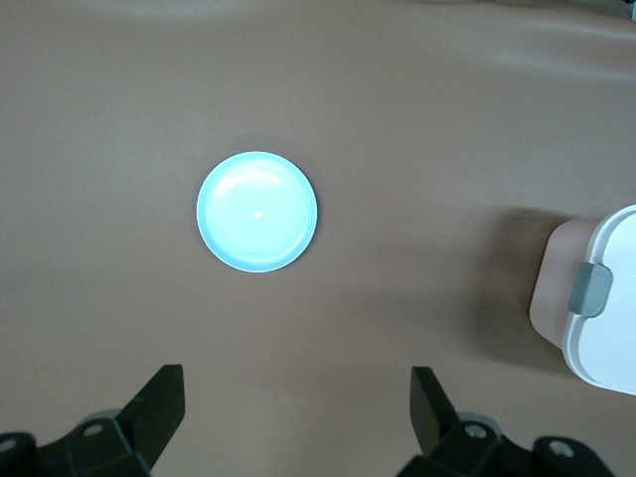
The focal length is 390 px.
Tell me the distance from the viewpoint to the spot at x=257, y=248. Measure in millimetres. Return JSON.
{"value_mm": 613}

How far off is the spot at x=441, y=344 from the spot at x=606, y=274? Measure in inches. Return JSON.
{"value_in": 10.3}

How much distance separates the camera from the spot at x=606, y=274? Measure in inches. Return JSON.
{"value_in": 18.2}

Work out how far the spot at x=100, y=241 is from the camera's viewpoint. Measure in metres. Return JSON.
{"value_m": 0.614}

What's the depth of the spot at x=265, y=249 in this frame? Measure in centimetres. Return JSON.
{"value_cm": 61.3}

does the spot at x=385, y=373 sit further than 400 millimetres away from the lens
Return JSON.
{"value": true}

